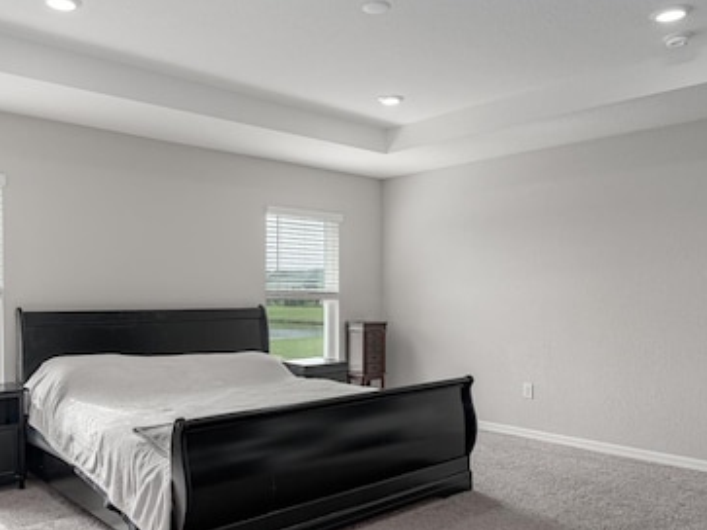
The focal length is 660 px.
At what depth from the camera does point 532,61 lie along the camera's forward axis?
4212mm

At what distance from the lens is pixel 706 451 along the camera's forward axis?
479cm

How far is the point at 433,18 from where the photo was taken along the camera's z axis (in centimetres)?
352

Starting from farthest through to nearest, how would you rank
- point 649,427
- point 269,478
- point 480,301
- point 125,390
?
point 480,301 → point 649,427 → point 125,390 → point 269,478

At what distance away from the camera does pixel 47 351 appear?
4.45 metres

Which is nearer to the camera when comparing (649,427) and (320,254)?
(649,427)

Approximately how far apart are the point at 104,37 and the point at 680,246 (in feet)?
13.8

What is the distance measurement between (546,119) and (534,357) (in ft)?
6.82

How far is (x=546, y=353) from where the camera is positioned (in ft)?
18.7

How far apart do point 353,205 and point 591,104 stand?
9.22 ft

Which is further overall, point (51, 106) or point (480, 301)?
point (480, 301)

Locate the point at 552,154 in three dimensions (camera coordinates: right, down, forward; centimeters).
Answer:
(169, -93, 573)

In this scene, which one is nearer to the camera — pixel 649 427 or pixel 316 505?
pixel 316 505

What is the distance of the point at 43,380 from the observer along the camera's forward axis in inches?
164

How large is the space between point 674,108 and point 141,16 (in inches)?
137

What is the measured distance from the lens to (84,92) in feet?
13.1

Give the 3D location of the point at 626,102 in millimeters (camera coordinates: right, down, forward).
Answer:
(1783, -1063, 4440)

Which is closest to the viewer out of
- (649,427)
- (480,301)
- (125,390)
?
(125,390)

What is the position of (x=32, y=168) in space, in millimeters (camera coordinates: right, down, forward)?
(-2267, -676, 4543)

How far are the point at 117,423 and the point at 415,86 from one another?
2988 mm

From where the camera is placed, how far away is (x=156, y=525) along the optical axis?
2.73m

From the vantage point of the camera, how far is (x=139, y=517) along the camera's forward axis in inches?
112

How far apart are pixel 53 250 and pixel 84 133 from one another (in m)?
0.91
